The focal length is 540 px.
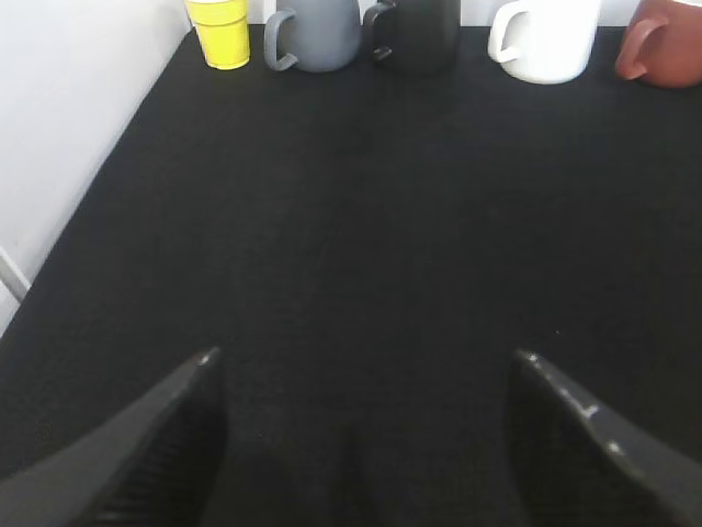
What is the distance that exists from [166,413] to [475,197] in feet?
1.140

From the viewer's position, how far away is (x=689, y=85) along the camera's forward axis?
503mm

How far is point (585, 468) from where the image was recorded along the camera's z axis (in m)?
0.081

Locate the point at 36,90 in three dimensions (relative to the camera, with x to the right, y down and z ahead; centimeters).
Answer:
(-23.0, -11.3, 39.9)

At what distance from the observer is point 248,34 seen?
1.830 ft

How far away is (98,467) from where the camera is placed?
0.074 metres

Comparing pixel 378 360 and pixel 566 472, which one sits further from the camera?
pixel 378 360

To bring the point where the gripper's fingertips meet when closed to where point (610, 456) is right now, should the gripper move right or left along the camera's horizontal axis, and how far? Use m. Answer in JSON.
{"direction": "right", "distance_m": 0.033}

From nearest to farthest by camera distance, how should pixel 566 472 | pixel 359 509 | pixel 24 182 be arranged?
pixel 566 472, pixel 359 509, pixel 24 182

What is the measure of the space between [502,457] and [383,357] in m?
0.082

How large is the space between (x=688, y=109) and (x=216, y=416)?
1.696 ft

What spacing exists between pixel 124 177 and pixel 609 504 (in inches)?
16.96

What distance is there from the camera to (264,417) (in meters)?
0.290

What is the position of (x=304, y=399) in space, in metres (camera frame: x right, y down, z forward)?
(-0.026, 0.084, 0.297)

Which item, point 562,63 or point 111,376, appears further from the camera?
point 562,63

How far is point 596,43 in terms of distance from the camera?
569 millimetres

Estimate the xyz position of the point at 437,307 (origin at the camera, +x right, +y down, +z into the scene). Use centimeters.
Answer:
(5.4, 3.9, 33.7)

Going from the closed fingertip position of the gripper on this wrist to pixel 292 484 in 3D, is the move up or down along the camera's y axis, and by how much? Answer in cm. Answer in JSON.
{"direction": "down", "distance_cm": 8.2}

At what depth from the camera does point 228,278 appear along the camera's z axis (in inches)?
14.12

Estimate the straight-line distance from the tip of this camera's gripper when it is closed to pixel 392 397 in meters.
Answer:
0.184

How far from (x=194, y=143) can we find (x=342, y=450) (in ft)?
0.982

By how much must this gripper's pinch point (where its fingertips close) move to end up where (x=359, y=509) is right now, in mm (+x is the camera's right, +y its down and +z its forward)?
(1, 90, 137)

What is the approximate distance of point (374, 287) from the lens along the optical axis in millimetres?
350

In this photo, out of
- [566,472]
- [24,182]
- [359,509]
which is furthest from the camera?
[24,182]

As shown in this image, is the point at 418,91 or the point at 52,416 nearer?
the point at 52,416

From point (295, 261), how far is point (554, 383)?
279 mm

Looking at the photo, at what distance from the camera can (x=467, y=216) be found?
1.289 ft
